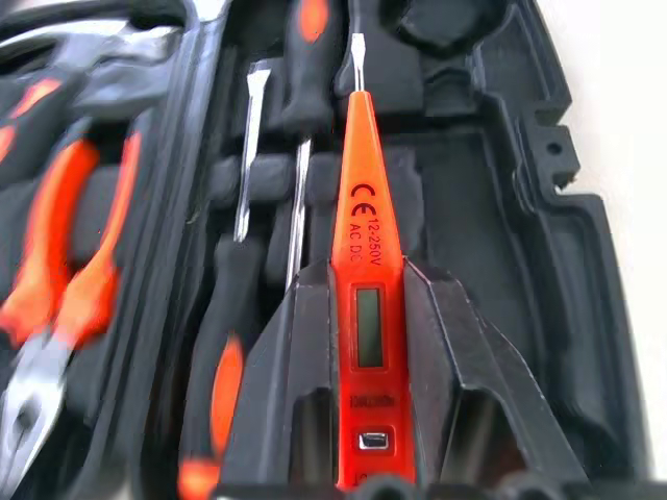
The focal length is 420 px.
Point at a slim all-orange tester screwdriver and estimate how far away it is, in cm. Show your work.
Location: (365, 282)
Edges: (330, 263), (403, 258)
Span in the image = sqrt((403 - 330)**2 + (263 - 258)**2) = 73 px
True span ~ 1.6 cm
Distance from the camera = focal length * true span / span in the image = 420 * 1.6 / 73 = 9.2 cm
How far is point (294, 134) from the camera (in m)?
0.17
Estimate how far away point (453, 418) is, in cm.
6.0
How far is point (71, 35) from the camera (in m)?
0.22
